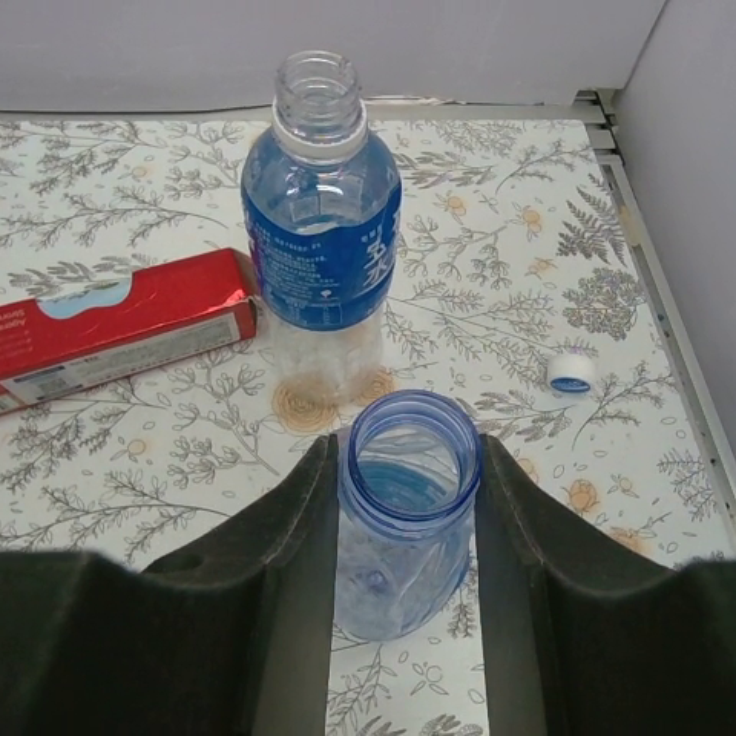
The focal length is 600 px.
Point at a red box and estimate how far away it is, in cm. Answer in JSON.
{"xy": [23, 353], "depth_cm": 30.0}
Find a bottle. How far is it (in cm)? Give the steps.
Pixel: (319, 184)
Opposite edges: (250, 238), (398, 215)
Size in pixels = sqrt((398 - 250)^2 + (238 - 215)^2) = 150 px
True size: about 5.7 cm
Depth = focal length * true size / size in pixels = 600 * 5.7 / 150 = 22.8 cm
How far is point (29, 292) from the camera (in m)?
0.366
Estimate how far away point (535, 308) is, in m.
0.413
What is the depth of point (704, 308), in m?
0.442
